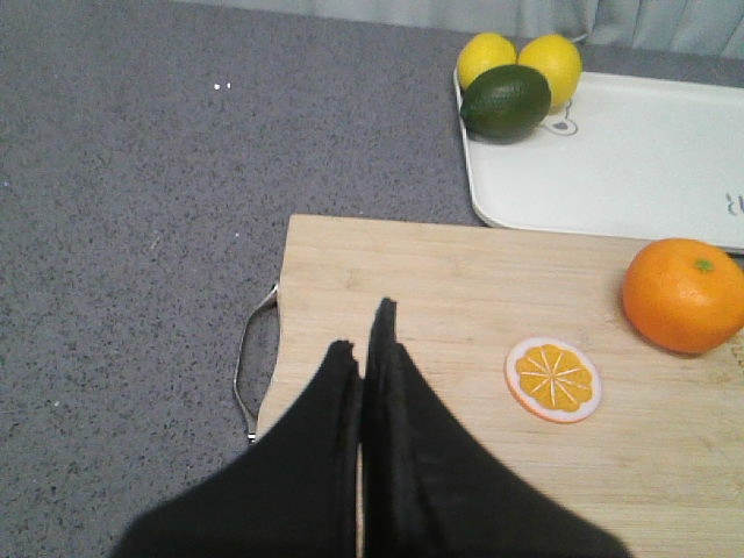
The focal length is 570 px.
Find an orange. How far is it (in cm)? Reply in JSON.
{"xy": [682, 285], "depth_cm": 34.5}
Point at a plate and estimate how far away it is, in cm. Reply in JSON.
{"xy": [639, 159], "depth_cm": 54.0}
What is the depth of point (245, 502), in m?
0.063
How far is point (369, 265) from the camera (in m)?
0.396
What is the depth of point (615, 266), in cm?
42.1
